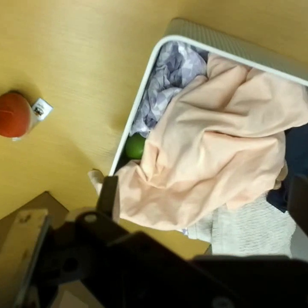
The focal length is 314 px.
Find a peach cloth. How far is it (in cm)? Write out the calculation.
Pixel: (219, 150)
Edges: (163, 114), (266, 192)
Span in the image = √((266 − 163)² + (192 − 114)²) = 129 px
Real span ≈ 20.0 cm
Distance = focal length × real span ÷ span in the image = 314 × 20.0 ÷ 129 = 48.7 cm
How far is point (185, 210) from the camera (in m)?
0.506
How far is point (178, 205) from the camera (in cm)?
51.2
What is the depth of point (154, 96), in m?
0.479
